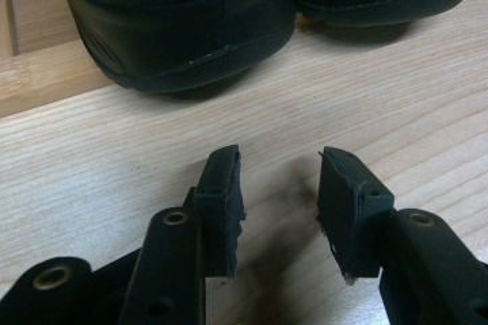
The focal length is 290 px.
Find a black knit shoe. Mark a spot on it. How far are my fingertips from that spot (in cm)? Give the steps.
Where the fingertips would meet: at (280, 179), depth ≈ 11.2 cm
Black knit shoe: at (166, 45), depth ≈ 8.8 cm
Forward = object depth - fingertip depth = 8.8 - 11.2 = -2.4 cm
Right of the fingertips ≈ -3.7 cm
Down from the fingertips ≈ -4.2 cm
Total distance = sqrt(forward^2 + right^2 + down^2) = sqrt((-2.4)^2 + (-3.7)^2 + (-4.2)^2) = 6.1 cm
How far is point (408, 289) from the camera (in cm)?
5.7
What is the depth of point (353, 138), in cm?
12.3
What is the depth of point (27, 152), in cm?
11.5
